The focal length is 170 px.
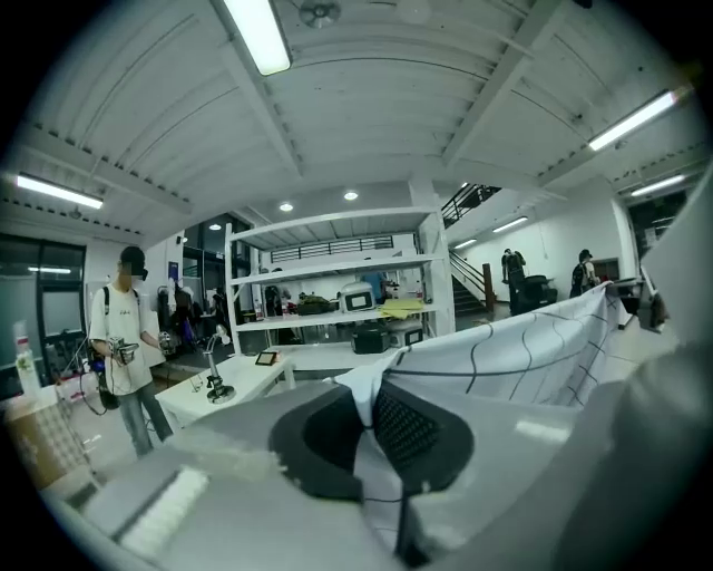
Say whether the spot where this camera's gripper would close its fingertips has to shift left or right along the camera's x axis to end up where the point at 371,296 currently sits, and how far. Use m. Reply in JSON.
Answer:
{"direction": "right", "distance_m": 0.075}

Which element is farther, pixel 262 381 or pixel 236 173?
pixel 236 173

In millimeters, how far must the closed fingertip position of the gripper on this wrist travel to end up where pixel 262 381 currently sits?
1018

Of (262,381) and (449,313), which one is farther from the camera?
(449,313)

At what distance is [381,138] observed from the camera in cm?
146.4

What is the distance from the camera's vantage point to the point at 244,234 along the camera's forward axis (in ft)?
4.224

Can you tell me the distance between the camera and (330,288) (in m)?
7.177

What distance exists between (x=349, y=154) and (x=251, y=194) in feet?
4.374

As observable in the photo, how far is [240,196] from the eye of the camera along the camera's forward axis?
5.793 ft

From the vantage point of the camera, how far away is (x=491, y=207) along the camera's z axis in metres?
3.194

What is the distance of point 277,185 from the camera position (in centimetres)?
176.1

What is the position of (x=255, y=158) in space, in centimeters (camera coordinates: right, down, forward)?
(-121.9, -152.2, 144.2)

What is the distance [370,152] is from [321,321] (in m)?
1.983

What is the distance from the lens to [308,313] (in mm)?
1597

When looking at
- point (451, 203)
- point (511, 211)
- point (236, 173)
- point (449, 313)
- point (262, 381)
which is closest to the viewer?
point (262, 381)

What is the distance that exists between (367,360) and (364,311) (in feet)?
1.338

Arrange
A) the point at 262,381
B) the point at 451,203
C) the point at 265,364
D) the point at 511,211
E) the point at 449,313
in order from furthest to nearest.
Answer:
the point at 451,203
the point at 511,211
the point at 449,313
the point at 265,364
the point at 262,381

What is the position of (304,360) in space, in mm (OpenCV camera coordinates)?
(-509, 616, 1391)

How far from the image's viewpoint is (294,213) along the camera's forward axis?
6.713 meters

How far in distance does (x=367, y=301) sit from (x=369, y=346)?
1.293 feet

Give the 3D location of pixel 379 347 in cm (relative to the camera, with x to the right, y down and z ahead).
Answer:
(15.1, 49.1, 143.0)

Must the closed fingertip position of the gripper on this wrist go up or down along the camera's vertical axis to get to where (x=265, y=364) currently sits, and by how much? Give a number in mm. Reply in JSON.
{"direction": "down", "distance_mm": 451}

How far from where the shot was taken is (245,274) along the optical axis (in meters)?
6.148

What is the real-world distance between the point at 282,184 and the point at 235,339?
1825 mm

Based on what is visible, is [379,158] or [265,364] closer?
[265,364]

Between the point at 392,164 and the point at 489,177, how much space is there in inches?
55.93

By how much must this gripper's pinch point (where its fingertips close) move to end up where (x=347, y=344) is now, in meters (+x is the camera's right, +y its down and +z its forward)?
(-0.171, 0.517, 1.663)
